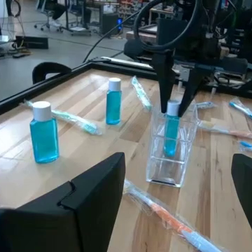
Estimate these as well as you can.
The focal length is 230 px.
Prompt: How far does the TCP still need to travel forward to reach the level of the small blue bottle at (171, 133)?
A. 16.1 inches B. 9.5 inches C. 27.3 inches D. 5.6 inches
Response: B

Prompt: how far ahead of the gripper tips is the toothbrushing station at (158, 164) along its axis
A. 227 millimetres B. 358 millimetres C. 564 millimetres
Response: A

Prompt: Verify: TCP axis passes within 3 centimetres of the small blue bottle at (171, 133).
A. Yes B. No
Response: B

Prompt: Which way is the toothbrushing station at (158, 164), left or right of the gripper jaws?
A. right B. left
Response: B

